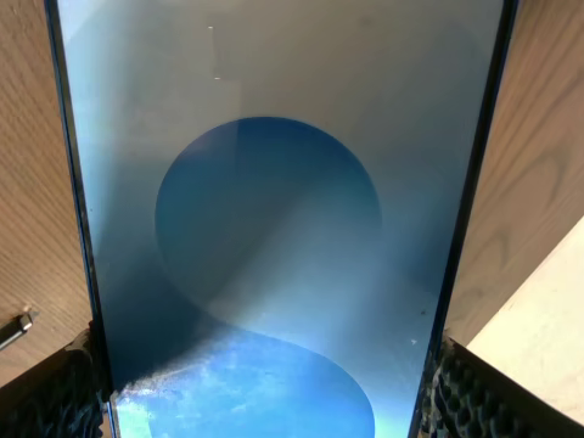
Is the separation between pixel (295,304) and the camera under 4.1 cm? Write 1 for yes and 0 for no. 0
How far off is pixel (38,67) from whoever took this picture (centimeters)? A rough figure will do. 14 cm
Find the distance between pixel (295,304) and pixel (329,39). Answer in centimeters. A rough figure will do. 5 cm
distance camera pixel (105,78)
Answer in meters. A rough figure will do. 0.07 m
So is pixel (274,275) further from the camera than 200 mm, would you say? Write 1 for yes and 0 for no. 0
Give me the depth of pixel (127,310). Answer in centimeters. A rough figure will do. 8 cm
